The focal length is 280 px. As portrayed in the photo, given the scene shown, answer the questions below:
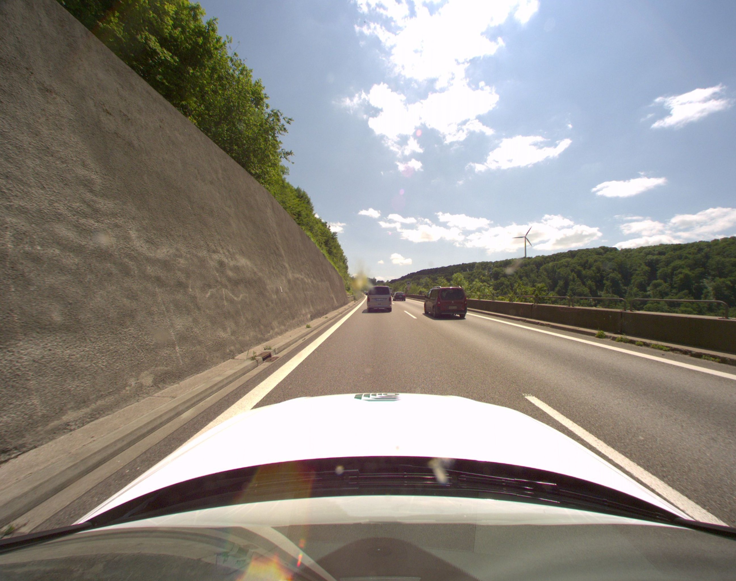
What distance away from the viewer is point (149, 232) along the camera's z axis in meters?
4.64

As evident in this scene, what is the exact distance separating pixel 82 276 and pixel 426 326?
1057cm

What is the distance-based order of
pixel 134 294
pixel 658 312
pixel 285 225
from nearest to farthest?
pixel 134 294
pixel 658 312
pixel 285 225

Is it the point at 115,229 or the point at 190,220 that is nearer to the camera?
the point at 115,229

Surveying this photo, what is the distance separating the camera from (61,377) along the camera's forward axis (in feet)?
9.32

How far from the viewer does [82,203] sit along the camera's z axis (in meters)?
3.63

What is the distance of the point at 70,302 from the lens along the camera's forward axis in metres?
3.13

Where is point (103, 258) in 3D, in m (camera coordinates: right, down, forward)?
(-3.59, -0.39, 3.67)

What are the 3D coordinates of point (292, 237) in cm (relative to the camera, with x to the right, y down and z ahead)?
(-409, -259, 1397)

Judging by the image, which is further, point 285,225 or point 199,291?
point 285,225

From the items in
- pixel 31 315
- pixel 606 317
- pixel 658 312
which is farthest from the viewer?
pixel 606 317

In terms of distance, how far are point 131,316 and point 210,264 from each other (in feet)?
8.16

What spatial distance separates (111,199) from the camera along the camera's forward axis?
4.13 metres

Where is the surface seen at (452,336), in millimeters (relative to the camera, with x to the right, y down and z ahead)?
(2703, 1584, 9390)

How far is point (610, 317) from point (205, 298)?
11799mm

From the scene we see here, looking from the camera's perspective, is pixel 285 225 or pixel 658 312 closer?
pixel 658 312

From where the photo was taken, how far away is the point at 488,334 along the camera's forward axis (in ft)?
31.5

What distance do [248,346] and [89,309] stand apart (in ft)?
11.6

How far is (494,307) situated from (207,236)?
16809 mm

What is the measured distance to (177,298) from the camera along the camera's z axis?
479cm

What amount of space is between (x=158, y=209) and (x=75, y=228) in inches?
70.7

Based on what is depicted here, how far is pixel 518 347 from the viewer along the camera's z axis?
7.38 metres

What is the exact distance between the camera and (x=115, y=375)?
3.36 meters
